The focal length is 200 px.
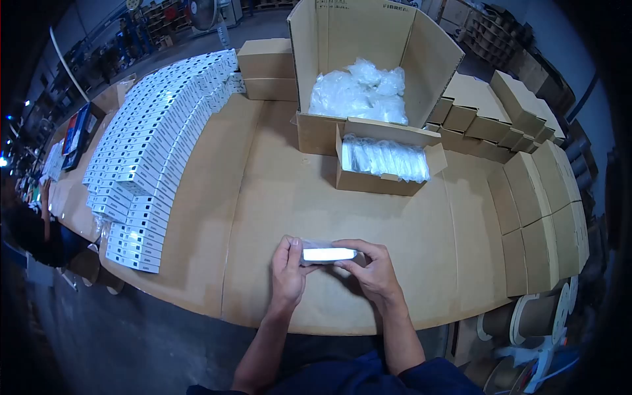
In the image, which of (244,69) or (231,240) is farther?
(244,69)

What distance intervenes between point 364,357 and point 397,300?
0.201 m

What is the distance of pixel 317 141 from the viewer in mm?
481

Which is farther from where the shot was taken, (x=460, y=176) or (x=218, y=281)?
(x=460, y=176)

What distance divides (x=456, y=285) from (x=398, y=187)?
1.061 ft

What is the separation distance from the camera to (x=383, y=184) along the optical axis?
49.6 centimetres

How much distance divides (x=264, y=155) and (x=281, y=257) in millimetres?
317

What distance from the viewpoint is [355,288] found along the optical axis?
424mm

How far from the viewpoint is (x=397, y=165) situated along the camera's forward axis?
0.429 m

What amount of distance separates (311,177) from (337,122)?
0.161 metres

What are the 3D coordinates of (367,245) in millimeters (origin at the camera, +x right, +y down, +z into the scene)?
(96, 80, 328)

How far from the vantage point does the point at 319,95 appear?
0.492m

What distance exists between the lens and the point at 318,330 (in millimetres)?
372

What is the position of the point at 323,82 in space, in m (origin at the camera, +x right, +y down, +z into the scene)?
(0.034, -0.324, 0.502)

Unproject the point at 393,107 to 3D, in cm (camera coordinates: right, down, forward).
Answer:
(23.5, -25.8, 50.5)

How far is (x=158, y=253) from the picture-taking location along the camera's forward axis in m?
0.417

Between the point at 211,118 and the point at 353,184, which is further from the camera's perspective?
the point at 211,118

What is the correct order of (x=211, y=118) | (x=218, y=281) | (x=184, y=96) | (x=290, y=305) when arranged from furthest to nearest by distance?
(x=211, y=118) → (x=184, y=96) → (x=218, y=281) → (x=290, y=305)

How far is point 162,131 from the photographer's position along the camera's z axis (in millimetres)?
411

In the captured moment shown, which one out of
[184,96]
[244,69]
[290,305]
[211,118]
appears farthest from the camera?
[211,118]

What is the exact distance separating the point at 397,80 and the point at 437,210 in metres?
0.392

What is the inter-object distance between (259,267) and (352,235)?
0.747 ft

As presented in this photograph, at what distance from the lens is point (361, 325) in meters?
0.382
